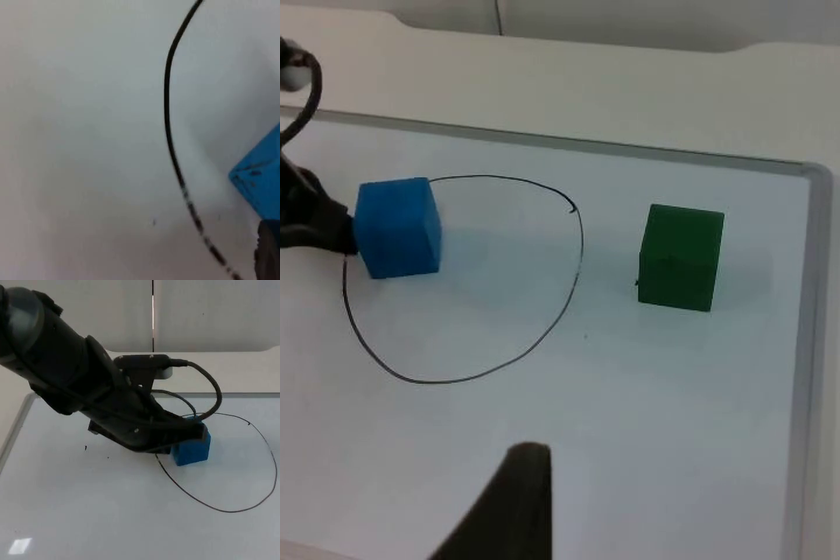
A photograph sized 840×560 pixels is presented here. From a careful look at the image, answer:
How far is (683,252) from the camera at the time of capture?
0.44 meters

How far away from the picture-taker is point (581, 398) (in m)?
0.43

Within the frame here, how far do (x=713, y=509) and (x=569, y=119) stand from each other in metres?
0.38

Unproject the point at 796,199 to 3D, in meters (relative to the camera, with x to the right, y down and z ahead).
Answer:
(0.180, -0.061, 0.541)

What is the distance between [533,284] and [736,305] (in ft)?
0.46

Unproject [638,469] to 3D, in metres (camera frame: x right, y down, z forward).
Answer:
(0.045, 0.108, 0.400)

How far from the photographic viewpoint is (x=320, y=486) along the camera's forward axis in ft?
1.35

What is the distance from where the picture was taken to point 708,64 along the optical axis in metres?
0.68

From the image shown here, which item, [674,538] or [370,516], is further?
[370,516]

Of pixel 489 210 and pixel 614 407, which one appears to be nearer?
pixel 614 407

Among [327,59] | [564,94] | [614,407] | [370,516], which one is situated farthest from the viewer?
[327,59]

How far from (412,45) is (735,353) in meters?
0.49

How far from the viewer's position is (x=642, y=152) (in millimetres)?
595

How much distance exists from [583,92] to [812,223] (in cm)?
25.4

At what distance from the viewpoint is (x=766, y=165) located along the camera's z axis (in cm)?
57.0

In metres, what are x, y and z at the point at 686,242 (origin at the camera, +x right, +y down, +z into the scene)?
(0.080, -0.024, 0.450)

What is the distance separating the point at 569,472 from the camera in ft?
1.32

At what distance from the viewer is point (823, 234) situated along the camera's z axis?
514mm

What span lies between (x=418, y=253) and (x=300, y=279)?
0.10 m

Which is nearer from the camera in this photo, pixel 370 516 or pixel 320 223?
pixel 370 516

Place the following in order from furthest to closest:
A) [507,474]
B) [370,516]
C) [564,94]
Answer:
[564,94] > [370,516] > [507,474]

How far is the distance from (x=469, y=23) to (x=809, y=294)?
0.51m

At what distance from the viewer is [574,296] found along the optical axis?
0.49 m
